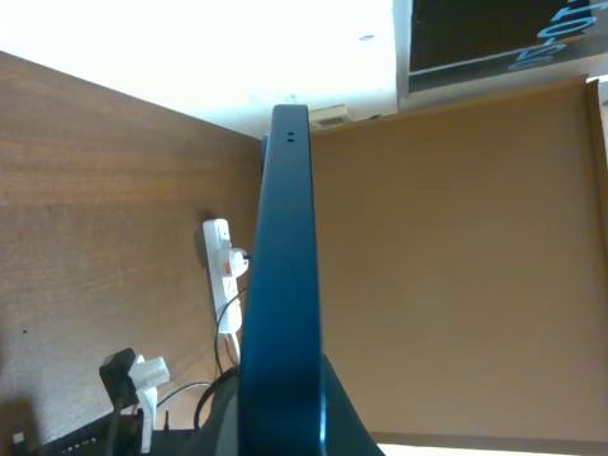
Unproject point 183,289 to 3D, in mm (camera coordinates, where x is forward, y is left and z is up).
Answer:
(640, 189, -96)

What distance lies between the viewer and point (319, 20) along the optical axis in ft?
1.41

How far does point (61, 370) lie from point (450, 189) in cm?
89.0

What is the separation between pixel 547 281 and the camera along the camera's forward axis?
967 millimetres

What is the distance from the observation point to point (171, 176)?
0.65 metres

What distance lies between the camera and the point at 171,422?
1.863ft

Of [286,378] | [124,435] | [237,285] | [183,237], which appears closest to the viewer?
[286,378]

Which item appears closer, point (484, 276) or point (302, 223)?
point (302, 223)

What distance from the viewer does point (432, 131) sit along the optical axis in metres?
1.02

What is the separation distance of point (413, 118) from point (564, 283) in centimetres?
52.6

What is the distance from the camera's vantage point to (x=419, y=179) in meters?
1.03

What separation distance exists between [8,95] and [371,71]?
1.556 ft

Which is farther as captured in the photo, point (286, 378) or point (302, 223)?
point (302, 223)

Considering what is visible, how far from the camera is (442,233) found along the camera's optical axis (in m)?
1.02

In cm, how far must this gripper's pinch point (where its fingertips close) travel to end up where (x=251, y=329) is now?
3.2

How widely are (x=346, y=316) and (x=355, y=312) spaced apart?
2.6cm

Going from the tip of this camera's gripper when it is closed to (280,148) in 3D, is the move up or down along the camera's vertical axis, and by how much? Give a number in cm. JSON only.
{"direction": "up", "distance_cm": 5.5}

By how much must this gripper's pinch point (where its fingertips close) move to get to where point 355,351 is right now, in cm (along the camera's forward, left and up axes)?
(99.8, -13.8, -29.3)

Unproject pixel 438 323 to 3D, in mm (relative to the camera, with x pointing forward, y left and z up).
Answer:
(1031, -336, -239)

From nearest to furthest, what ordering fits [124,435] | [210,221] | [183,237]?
[124,435], [183,237], [210,221]

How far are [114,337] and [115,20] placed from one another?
0.34m

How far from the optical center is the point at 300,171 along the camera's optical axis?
0.10m

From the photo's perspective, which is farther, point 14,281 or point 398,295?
point 398,295

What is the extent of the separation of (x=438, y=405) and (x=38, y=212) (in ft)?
3.27

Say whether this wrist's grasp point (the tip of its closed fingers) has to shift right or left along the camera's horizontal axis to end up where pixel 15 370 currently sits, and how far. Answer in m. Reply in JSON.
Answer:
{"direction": "left", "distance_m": 0.255}

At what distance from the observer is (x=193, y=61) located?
0.48 metres

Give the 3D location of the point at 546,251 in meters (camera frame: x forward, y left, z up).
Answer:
(0.967, -0.567, -0.055)
